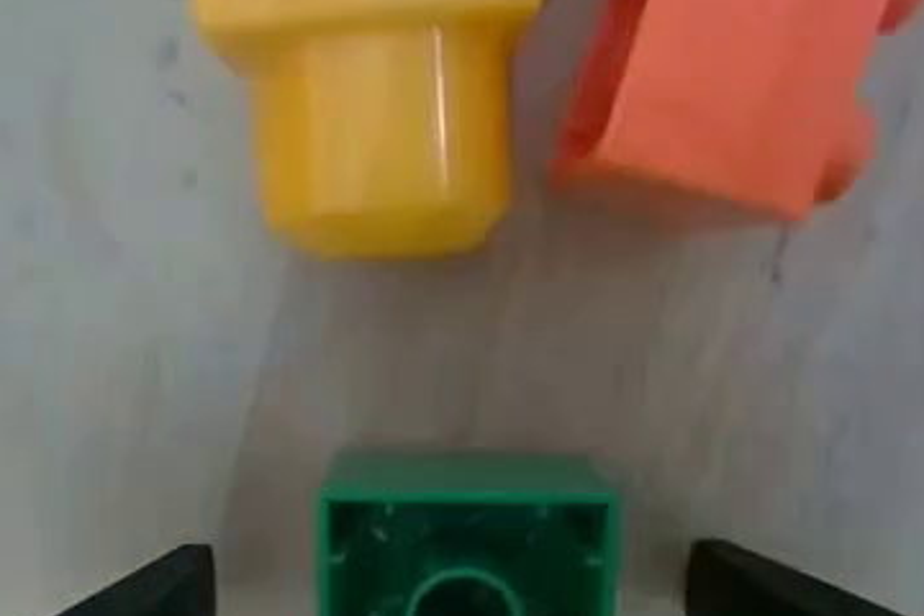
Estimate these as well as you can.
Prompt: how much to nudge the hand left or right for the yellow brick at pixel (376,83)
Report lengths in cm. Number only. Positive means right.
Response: -0.9

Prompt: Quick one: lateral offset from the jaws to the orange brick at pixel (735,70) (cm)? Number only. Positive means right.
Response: 2.0

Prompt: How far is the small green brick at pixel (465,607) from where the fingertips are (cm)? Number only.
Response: 1.8

